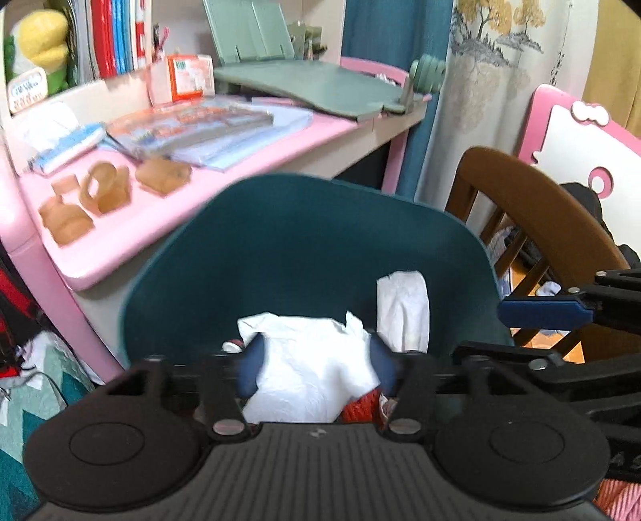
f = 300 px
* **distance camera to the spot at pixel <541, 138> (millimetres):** 723
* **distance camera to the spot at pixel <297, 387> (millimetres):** 181
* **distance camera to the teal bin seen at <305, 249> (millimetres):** 299
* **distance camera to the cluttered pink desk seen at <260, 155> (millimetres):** 296
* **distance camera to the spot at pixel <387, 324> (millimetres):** 251
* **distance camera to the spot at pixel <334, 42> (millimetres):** 913
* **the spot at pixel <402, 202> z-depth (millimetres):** 255
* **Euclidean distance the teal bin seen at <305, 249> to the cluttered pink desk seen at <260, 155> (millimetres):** 110
